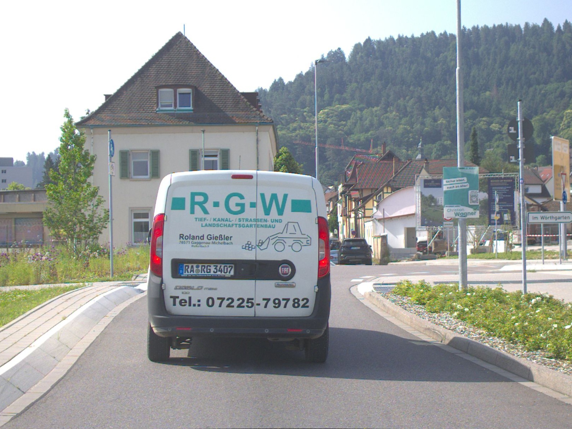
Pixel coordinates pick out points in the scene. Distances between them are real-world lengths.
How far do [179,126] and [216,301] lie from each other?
63.4 meters

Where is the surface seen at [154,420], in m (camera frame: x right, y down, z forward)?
(-0.92, 1.43, 8.56)

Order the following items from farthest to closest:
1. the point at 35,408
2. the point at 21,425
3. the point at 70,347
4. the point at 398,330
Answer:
the point at 398,330 > the point at 70,347 > the point at 35,408 > the point at 21,425

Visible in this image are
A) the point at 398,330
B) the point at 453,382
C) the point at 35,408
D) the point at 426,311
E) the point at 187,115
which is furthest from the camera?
the point at 187,115

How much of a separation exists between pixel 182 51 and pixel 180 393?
225 feet

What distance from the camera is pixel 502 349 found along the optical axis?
12.3 meters

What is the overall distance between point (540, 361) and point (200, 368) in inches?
126

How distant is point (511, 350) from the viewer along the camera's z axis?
40.6 feet

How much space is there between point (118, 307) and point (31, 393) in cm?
807

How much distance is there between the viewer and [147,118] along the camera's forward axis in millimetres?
73843

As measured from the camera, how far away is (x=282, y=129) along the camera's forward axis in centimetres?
7610

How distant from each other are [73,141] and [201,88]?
26289mm

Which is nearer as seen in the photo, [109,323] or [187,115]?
[109,323]

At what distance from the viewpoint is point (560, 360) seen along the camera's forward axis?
11.7 m

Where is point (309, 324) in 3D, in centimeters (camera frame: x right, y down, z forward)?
(21, 97, 1095)

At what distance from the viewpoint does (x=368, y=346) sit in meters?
13.2

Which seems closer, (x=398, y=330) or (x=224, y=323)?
(x=224, y=323)

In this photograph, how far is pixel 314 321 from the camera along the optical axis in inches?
433

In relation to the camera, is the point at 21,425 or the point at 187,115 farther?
the point at 187,115

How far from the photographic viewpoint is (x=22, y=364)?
10.3m

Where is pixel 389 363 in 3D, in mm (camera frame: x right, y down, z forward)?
(998, 1433, 11843)

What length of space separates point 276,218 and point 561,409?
315 centimetres

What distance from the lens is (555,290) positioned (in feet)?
72.3
